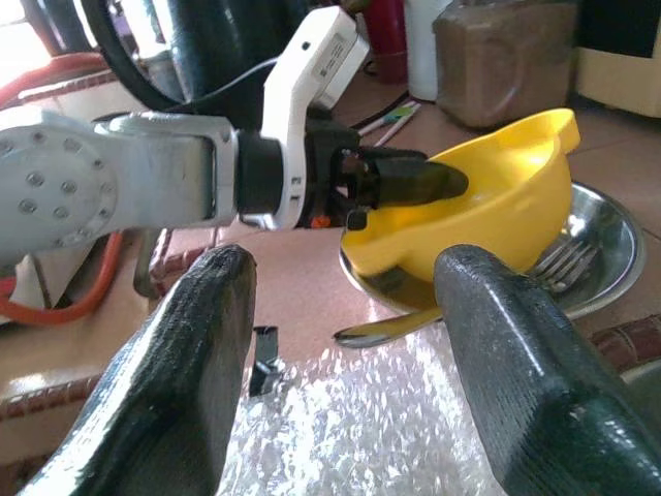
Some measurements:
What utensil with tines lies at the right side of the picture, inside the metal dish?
A fork
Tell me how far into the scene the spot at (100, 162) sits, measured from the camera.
7.1 in
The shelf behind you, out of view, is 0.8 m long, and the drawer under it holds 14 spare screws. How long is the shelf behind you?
The shelf behind you is 0.8 m long.
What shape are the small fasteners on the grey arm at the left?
The small fasteners are round.
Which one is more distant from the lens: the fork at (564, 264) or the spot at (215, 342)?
the fork at (564, 264)
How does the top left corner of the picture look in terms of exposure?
Very bright and overexposed
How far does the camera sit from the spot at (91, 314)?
19.3 in
